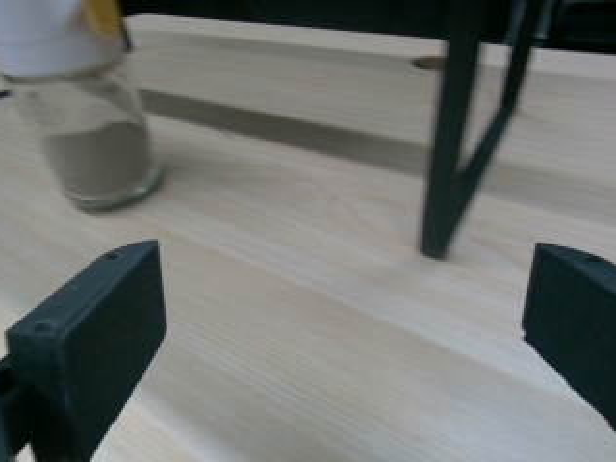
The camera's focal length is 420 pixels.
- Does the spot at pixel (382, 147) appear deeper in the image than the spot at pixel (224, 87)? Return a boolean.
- false
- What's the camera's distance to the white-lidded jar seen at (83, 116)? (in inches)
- 6.3 in
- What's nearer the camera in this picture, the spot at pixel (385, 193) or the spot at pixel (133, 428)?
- the spot at pixel (133, 428)
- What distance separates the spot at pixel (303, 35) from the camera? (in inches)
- 16.4 in
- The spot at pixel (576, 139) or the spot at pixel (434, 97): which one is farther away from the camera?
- the spot at pixel (434, 97)
